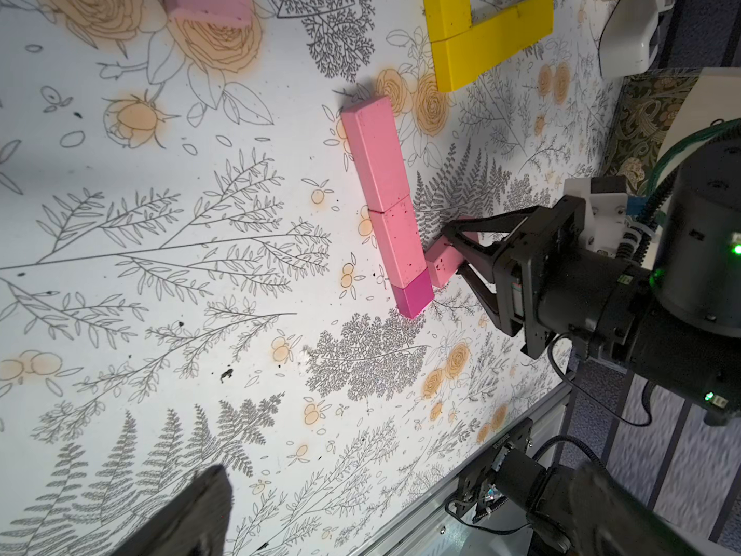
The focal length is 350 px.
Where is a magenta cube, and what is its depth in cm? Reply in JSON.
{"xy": [414, 299], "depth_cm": 27.6}
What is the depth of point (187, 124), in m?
0.155
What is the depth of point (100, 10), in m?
0.127
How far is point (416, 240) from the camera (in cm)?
25.8
